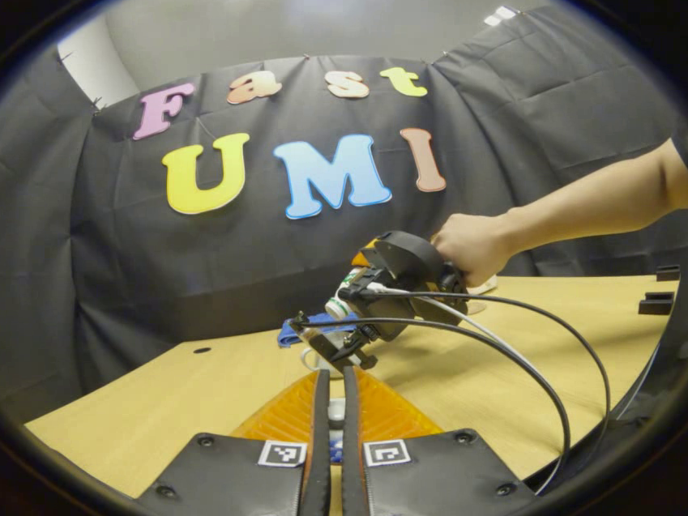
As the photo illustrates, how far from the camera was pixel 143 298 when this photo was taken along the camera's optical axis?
2.374ft

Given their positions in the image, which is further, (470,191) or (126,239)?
(470,191)

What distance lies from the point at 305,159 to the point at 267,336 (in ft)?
2.33

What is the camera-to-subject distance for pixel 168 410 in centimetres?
27.5

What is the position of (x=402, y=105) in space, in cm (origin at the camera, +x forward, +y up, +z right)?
(98.5, 80.0, 28.1)

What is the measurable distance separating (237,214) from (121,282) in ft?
1.82

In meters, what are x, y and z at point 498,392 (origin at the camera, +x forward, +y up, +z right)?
(0.217, -0.172, 0.179)

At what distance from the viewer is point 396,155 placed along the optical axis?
3.079 ft

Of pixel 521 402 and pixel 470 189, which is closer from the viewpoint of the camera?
pixel 521 402

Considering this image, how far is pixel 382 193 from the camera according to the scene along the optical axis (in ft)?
2.97

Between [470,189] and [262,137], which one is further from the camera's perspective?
[470,189]

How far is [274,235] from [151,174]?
0.60 m

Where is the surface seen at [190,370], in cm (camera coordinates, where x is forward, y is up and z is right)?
(47.8, -30.4, -36.0)

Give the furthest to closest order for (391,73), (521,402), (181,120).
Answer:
(391,73) > (181,120) > (521,402)

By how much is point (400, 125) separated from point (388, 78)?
1.288 ft

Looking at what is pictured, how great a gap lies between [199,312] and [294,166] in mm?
680

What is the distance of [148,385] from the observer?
0.37 meters

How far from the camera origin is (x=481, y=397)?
22.1cm

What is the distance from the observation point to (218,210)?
79.9 centimetres

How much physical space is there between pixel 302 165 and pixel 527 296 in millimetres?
855

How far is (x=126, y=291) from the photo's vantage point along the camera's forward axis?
70.0 centimetres

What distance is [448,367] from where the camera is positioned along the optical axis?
32.4 cm

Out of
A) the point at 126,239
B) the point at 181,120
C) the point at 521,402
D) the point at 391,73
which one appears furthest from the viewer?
the point at 391,73
